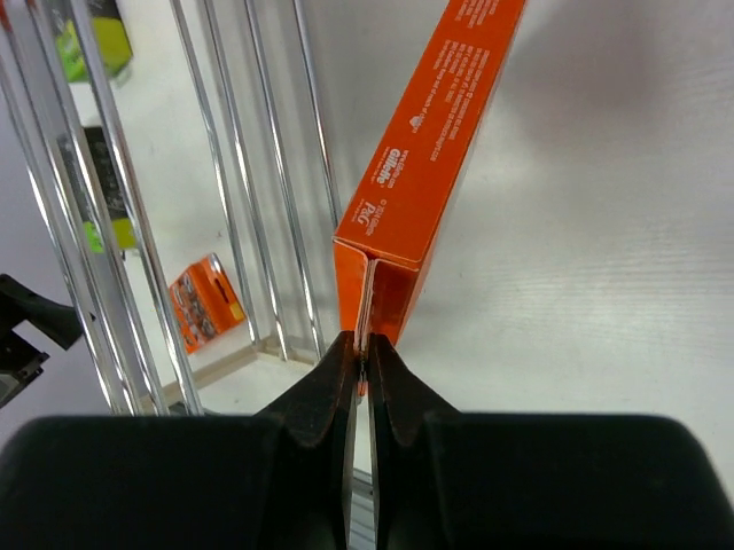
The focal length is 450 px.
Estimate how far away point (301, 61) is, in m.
0.39
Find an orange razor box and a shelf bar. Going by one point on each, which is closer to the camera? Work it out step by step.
Orange razor box: at (208, 306), depth ≈ 58.6 cm
Shelf bar: at (169, 317), depth ≈ 27.4 cm
Compare the depths: 27.4 < 58.6
Answer: shelf bar
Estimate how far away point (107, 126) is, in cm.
24.6
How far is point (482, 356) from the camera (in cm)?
36.1
